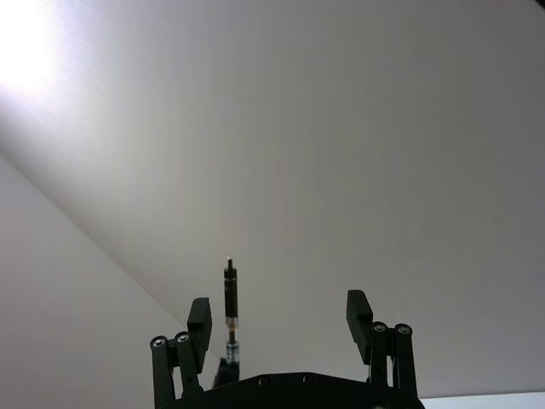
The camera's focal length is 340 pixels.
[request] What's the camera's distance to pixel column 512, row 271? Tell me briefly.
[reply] Looks like 336 mm.
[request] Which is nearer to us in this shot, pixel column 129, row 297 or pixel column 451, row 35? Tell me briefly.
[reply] Pixel column 451, row 35, it seems.
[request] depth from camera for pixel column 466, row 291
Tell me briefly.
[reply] Around 382 mm.
